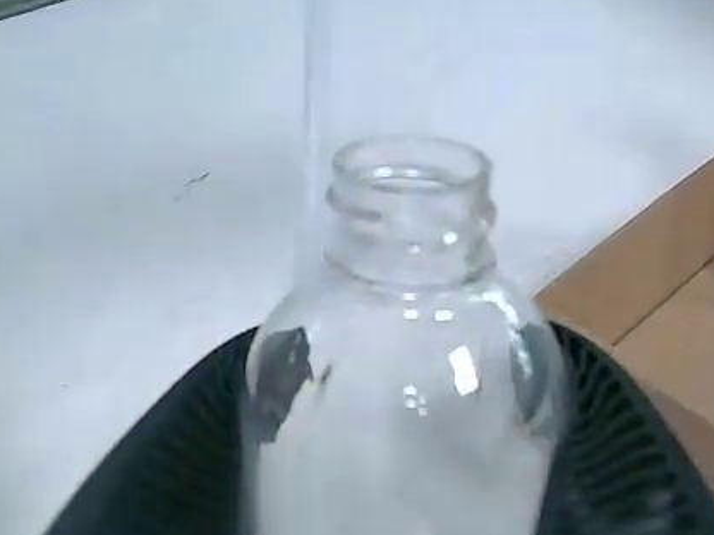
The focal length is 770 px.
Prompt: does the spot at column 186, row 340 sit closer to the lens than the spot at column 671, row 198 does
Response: No

